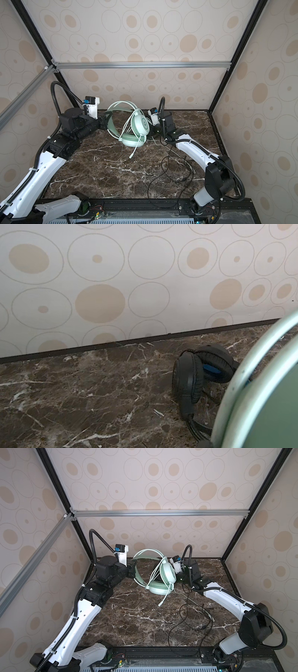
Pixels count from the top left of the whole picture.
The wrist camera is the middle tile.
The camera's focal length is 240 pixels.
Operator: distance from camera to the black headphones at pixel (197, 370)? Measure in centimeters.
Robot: The black headphones at pixel (197, 370) sits about 48.9 centimeters away.
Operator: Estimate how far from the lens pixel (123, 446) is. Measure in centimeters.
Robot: It's 49.8 centimeters away.
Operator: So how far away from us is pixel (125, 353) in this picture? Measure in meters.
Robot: Depth: 0.641 meters.
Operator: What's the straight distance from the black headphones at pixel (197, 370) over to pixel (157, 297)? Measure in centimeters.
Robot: Just about 22.7 centimeters.
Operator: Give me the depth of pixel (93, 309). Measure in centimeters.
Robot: That's 62.0 centimeters.
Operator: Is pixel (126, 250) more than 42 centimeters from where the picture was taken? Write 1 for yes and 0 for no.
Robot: 1
